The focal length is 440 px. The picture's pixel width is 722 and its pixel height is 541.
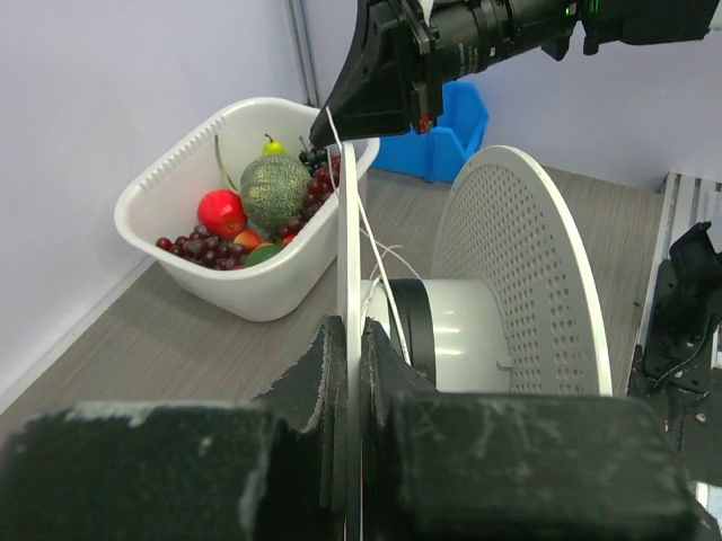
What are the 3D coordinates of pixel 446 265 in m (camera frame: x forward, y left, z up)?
(0.240, -0.045, 0.004)

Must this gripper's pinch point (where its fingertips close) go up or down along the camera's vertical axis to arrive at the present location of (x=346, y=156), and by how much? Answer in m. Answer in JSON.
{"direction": "up", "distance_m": 0.058}

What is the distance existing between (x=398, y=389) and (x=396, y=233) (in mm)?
643

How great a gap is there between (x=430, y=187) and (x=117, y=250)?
0.53 m

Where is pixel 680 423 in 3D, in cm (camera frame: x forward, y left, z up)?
(50.2, -36.5, -17.2)

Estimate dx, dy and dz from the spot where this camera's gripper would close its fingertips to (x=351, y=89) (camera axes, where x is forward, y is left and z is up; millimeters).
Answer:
(172, 4, 152)

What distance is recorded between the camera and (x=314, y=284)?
0.65 meters

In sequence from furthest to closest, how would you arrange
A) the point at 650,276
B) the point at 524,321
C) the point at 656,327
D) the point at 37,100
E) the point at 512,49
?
the point at 650,276, the point at 656,327, the point at 37,100, the point at 512,49, the point at 524,321

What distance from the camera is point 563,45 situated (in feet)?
1.06

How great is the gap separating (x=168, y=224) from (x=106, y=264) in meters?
0.13

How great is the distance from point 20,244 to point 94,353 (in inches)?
6.82

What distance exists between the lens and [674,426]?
500 mm

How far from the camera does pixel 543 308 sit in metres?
0.14

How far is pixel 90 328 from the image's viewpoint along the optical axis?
65.1 centimetres

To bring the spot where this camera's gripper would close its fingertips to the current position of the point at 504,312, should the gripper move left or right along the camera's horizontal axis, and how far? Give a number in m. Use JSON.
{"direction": "right", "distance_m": 0.057}

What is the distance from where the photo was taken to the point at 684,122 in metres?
0.69

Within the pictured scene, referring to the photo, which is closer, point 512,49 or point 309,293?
point 512,49

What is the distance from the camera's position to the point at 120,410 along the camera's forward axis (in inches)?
1.35

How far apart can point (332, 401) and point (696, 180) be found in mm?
890

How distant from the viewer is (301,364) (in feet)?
0.33

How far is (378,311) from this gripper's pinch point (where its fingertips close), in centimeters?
2.2

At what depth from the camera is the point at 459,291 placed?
0.588ft

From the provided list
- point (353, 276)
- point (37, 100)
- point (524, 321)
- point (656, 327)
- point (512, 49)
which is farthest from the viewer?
point (656, 327)

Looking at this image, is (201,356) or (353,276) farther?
(201,356)

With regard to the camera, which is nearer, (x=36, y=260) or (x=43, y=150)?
(x=43, y=150)

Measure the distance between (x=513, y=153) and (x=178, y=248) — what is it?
566 mm

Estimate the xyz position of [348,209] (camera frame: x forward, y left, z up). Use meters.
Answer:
(0.127, 0.004, 0.018)
